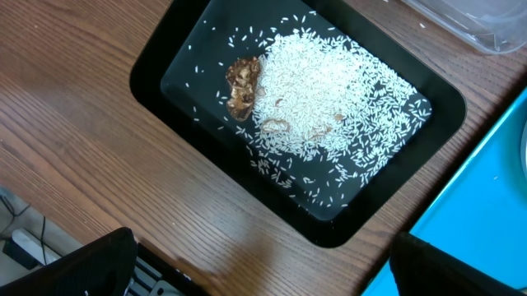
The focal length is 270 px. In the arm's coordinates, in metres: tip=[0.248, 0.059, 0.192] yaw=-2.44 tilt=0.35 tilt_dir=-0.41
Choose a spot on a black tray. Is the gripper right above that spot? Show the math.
Black tray: pixel (328, 225)
Going straight down, the gripper lands at: (292, 154)
Gap right in the picture ≈ 0.041 m
Gap up in the picture ≈ -0.077 m
Picture right, in the arm's axes = (cos(yaw), sin(yaw)) = (cos(-2.44), sin(-2.44)) = (-0.764, -0.645)
Picture up, in the arm's axes = (-sin(yaw), cos(yaw)) = (0.645, -0.764)
Move = gap right * picture right + gap up * picture up = 0.041 * (-0.764, -0.645) + (-0.077) * (0.645, -0.764) = (-0.081, 0.032) m
Goal = tip + move = (0.248, 0.059) + (-0.081, 0.032) = (0.167, 0.091) m
Length of the move = sqrt((-0.081)^2 + 0.032^2) = 0.087 m
Lined up (within 0.02 m)? 0.087 >= 0.02, so no
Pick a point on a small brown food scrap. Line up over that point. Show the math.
Small brown food scrap: pixel (244, 70)
Going straight down, the gripper lands at: (292, 154)
Gap right in the picture ≈ -0.047 m
Gap up in the picture ≈ 0.084 m
Picture right, in the arm's axes = (cos(yaw), sin(yaw)) = (cos(-2.44), sin(-2.44)) = (-0.764, -0.645)
Picture up, in the arm's axes = (-sin(yaw), cos(yaw)) = (0.645, -0.764)
Move = gap right * picture right + gap up * picture up = -0.047 * (-0.764, -0.645) + 0.084 * (0.645, -0.764) = (0.090, -0.034) m
Goal = tip + move = (0.248, 0.059) + (0.090, -0.034) = (0.338, 0.025) m
Length of the move = sqrt(0.090^2 + (-0.034)^2) = 0.096 m
Already lined up (within 0.02 m)? 0.096 >= 0.02, so no
